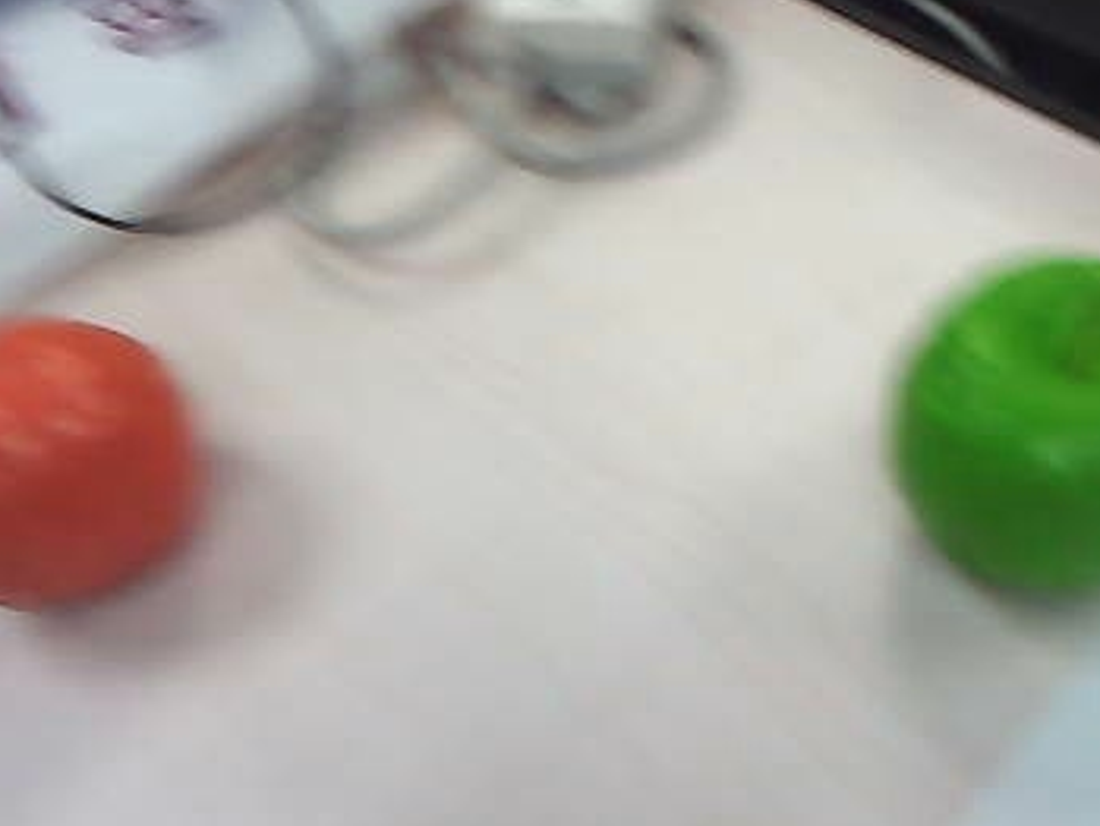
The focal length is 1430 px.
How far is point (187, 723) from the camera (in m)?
0.370
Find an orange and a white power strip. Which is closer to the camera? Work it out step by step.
Orange: at (48, 480), depth ≈ 35.0 cm
White power strip: at (572, 1), depth ≈ 47.6 cm
Compare the depths: 35.0 < 47.6
Closer to the camera: orange
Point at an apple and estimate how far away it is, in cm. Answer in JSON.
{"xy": [1070, 401], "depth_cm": 31.0}
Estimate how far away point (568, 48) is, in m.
0.479
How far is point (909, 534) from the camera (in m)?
0.374
